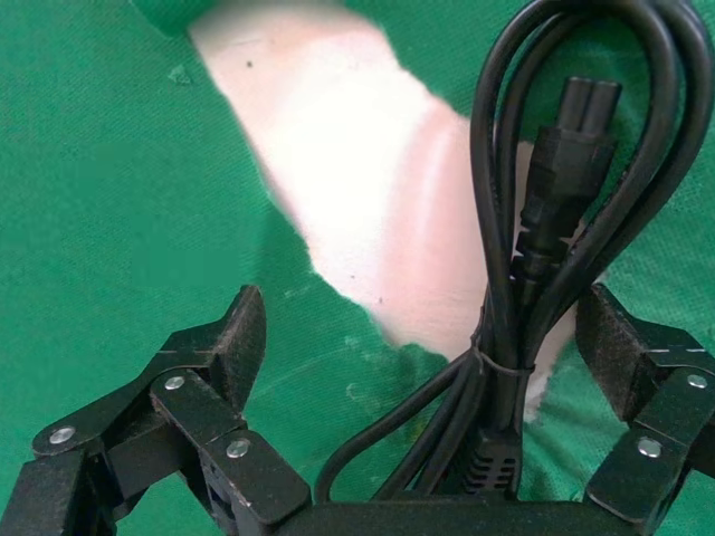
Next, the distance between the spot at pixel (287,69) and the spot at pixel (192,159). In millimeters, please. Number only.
52
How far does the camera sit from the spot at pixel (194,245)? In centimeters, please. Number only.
20.5
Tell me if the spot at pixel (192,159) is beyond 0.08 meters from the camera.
yes
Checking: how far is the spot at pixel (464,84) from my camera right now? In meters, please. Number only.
0.152
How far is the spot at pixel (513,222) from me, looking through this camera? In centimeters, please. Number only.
14.0
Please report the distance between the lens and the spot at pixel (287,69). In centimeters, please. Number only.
16.8
